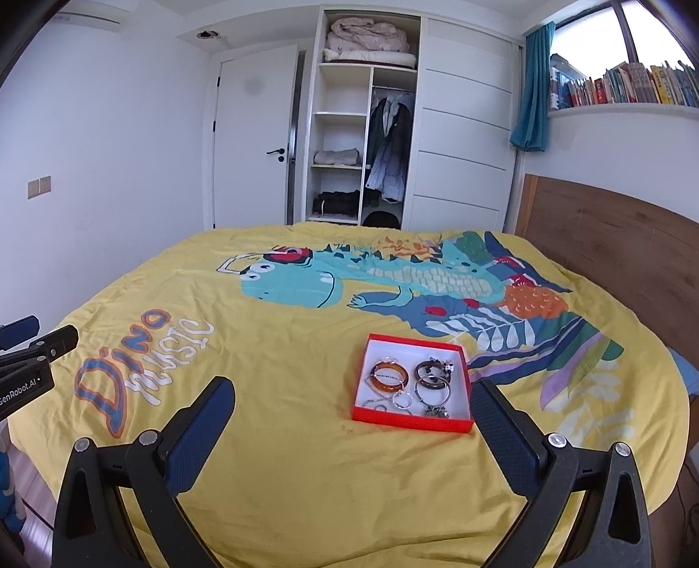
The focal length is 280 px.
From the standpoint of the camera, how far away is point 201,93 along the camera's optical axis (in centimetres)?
185.0

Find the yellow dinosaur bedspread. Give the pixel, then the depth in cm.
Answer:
[279,442], 35.9 cm

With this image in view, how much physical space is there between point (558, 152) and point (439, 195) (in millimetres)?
849

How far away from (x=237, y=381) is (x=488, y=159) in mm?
1876

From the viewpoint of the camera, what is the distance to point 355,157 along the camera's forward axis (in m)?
1.792

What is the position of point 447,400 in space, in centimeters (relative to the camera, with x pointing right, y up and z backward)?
(17.9, -21.0, -45.0)

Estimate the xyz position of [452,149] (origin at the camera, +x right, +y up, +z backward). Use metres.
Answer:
(0.660, 0.883, -1.552)

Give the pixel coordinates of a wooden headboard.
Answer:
(615, 254)

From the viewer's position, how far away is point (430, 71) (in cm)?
133.7

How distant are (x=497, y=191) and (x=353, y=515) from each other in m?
1.949

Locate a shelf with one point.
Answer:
(628,108)

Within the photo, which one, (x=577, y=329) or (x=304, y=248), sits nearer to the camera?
(x=577, y=329)

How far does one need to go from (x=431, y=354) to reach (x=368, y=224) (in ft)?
5.552

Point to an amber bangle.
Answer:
(388, 376)

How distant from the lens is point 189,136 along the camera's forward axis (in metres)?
1.909

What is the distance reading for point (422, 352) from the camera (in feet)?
1.871

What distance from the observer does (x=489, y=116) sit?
1.421m

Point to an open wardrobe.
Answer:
[360,142]

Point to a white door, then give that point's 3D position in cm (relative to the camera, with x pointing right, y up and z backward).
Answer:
(252, 142), at (-82.9, 121.8, -204.6)

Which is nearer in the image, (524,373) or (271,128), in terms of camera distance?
(524,373)

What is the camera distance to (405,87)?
5.338ft

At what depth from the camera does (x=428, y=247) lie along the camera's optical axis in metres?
1.223

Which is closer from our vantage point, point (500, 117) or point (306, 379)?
point (306, 379)
